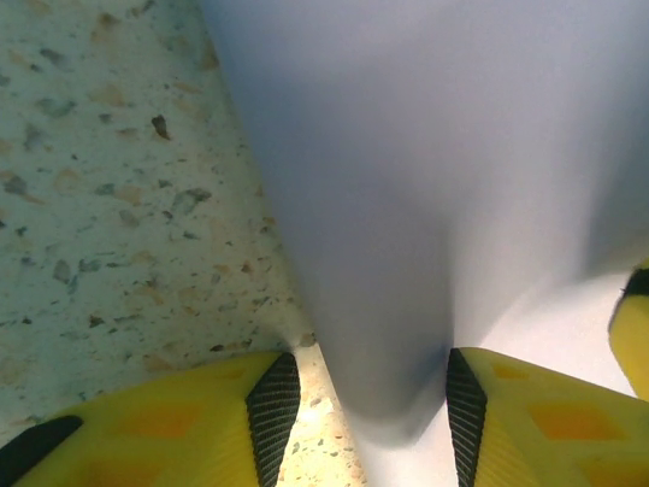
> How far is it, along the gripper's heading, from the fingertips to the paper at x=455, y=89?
The paper at x=455, y=89: 16 mm.
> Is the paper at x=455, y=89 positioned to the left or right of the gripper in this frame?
Looks like right.
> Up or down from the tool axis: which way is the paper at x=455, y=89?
Move the gripper up.
